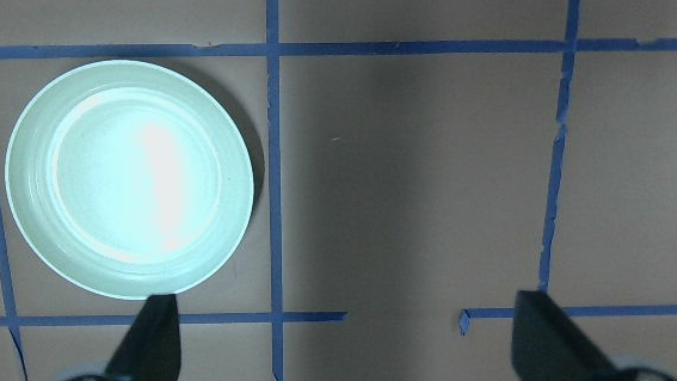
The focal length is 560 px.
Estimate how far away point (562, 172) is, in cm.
47.9
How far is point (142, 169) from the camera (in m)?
0.467
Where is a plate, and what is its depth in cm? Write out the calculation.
Position in the image: (129, 171)
Endpoints: (5, 179), (252, 179)
Apparent size = 252 - 5 = 247 px
True size: about 19.9 cm
Distance from the camera = focal length * true size / apparent size = 560 * 19.9 / 247 = 45.1 cm
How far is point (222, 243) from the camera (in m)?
0.474
